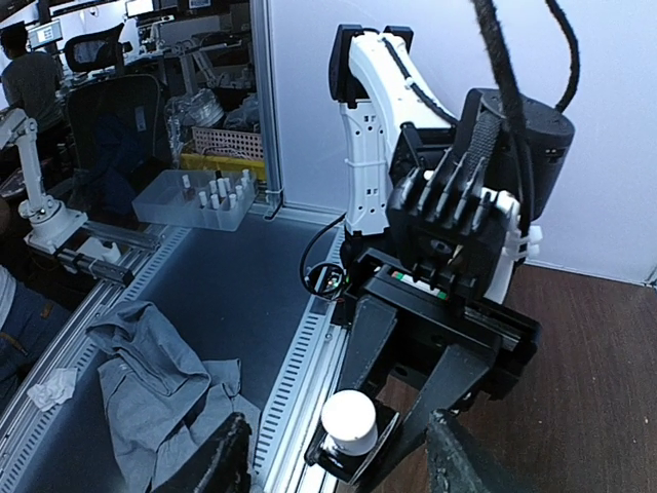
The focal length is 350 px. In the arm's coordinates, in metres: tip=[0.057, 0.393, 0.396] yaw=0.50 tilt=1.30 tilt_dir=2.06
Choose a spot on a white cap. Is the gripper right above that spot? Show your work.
White cap: pixel (347, 413)
Where the gripper would land: (338, 430)
Offset right in the picture ≈ 0.003 m
Offset up in the picture ≈ 0.003 m
Picture right, in the arm's axes = (cos(yaw), sin(yaw)) = (cos(0.50), sin(0.50)) = (0.878, 0.479)
Picture up, in the arm's axes = (-sin(yaw), cos(yaw)) = (-0.479, 0.878)
Move = offset right × picture right + offset up × picture up = 0.003 × (0.878, 0.479) + 0.003 × (-0.479, 0.878) = (0.001, 0.004) m
Goal = tip + move = (0.057, 0.393) + (0.001, 0.004) = (0.058, 0.397) m
Length of the move = √(0.001² + 0.004²) = 0.004 m
Lined up (within 0.02 m)? 0.004 < 0.02, so yes
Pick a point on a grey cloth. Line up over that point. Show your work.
Grey cloth: pixel (167, 400)
Where the gripper would land: (338, 430)
Offset right in the picture ≈ -0.232 m
Offset up in the picture ≈ 0.151 m
Picture right, in the arm's axes = (cos(yaw), sin(yaw)) = (cos(0.50), sin(0.50)) = (0.878, 0.479)
Picture up, in the arm's axes = (-sin(yaw), cos(yaw)) = (-0.479, 0.878)
Move = offset right × picture right + offset up × picture up = -0.232 × (0.878, 0.479) + 0.151 × (-0.479, 0.878) = (-0.276, 0.021) m
Goal = tip + move = (0.057, 0.393) + (-0.276, 0.021) = (-0.219, 0.414) m
Length of the move = √((-0.276)² + 0.021²) = 0.277 m
Lined up already (within 0.02 m)? 0.277 ≥ 0.02, so no
